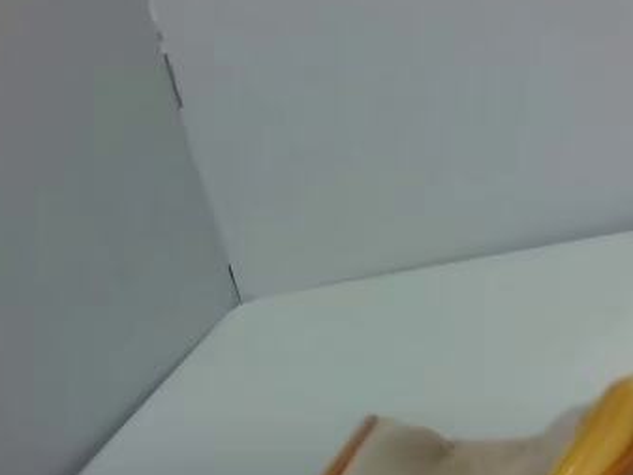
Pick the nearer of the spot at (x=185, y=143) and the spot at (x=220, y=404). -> the spot at (x=220, y=404)
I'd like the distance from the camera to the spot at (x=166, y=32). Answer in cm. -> 88.7 cm
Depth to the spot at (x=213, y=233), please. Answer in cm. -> 91.7 cm
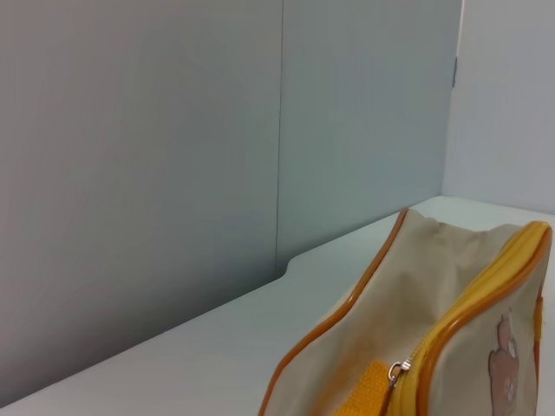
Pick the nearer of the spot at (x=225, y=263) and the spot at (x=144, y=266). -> the spot at (x=144, y=266)
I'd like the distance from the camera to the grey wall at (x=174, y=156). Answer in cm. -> 42.2 cm
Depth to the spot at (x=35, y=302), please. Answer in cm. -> 35.6 cm
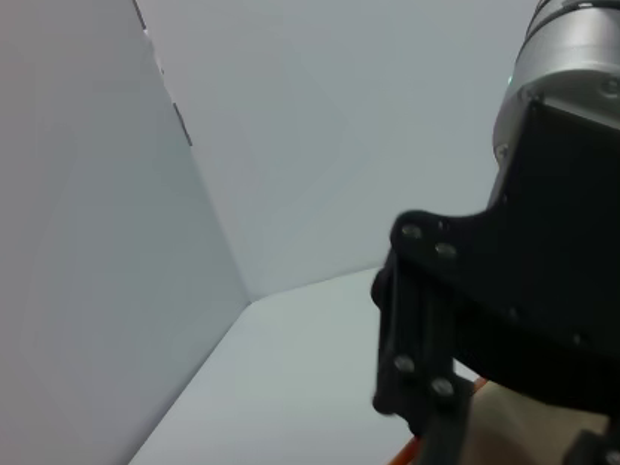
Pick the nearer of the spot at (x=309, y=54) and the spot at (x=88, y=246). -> the spot at (x=88, y=246)
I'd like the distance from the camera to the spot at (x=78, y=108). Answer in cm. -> 70.6 cm
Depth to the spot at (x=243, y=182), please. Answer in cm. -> 87.0 cm
